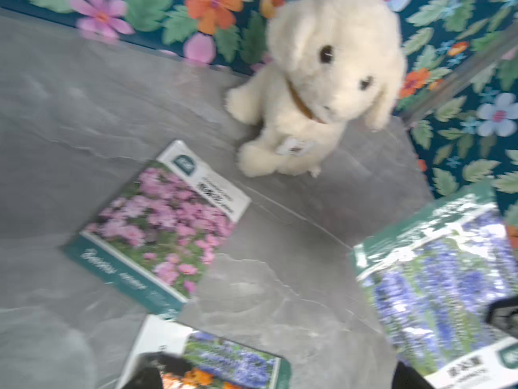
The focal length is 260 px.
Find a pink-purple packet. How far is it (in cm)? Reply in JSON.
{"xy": [163, 227], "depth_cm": 28.2}
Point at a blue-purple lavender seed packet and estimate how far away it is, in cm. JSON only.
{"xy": [444, 288], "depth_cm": 20.4}
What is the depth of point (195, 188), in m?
0.317
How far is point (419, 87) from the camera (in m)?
0.659
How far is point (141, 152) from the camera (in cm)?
30.0
